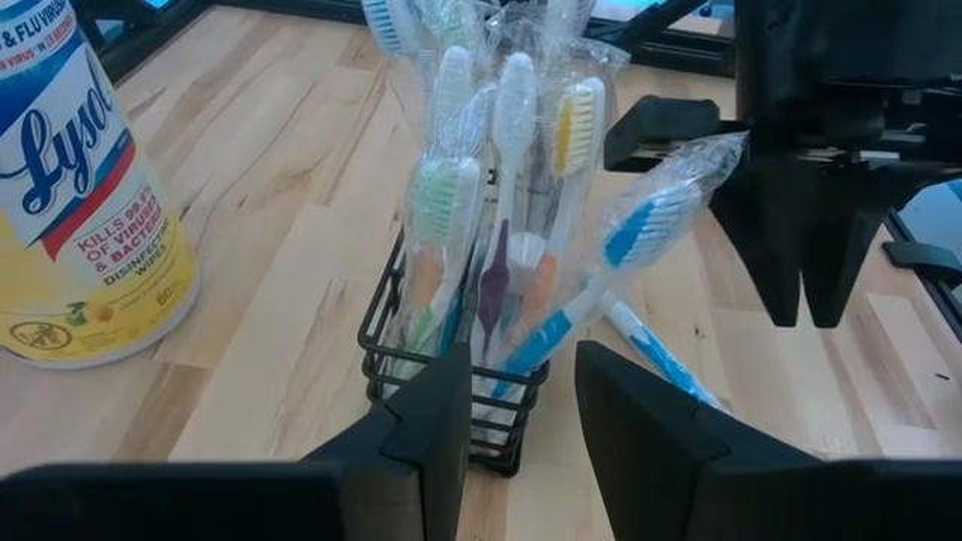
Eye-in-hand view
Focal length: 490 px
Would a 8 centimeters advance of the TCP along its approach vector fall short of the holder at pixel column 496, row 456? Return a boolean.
true
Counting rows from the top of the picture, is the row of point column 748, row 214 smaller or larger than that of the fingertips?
smaller
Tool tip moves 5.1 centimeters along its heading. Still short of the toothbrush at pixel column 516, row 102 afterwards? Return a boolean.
true
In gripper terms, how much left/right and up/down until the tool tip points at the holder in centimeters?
left: 0.4 centimeters / down: 11.6 centimeters
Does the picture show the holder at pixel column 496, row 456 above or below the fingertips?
below
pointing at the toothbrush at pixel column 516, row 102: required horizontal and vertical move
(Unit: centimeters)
left: 0.0 centimeters / up: 5.4 centimeters
